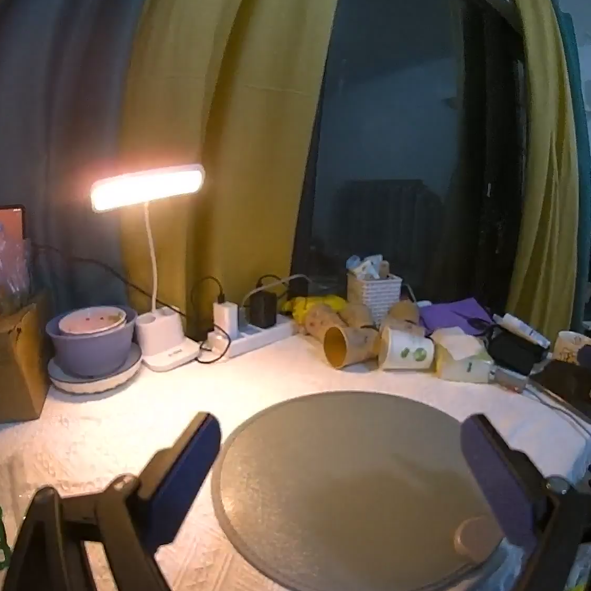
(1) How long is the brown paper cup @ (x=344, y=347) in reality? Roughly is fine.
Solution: 0.09 m
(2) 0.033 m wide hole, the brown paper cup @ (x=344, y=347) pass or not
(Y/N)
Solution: N
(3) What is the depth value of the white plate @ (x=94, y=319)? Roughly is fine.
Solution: 0.43 m
